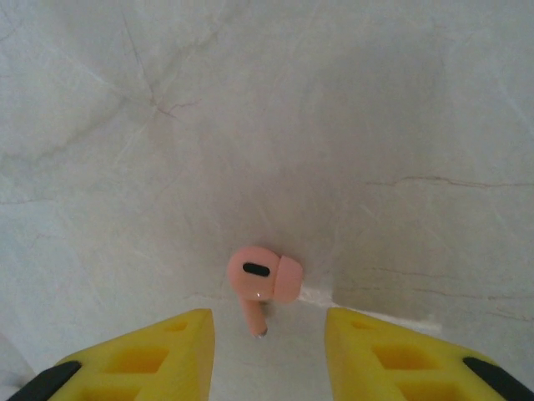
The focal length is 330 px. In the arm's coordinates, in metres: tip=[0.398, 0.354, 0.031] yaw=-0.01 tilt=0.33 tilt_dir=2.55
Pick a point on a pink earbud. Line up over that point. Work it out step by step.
Pink earbud: at (262, 276)
Going straight down, the gripper lands at: (280, 298)
Offset right in the image ≈ -0.003 m
Offset up in the image ≈ 0.012 m
Image right, in the arm's axes = (cos(yaw), sin(yaw)) = (cos(-0.01), sin(-0.01)) = (1.000, -0.010)
Image up, in the arm's axes = (-sin(yaw), cos(yaw)) = (0.010, 1.000)
Move = offset right · image right + offset up · image up = -0.003 · (1.000, -0.010) + 0.012 · (0.010, 1.000) = (-0.003, 0.012) m
Target = tip + move = (0.398, 0.354) + (-0.003, 0.012) = (0.395, 0.366) m
Length of the move = √((-0.003)² + 0.012²) = 0.012 m
Lined up before the move (within 0.02 m)? 0.012 < 0.02, so yes
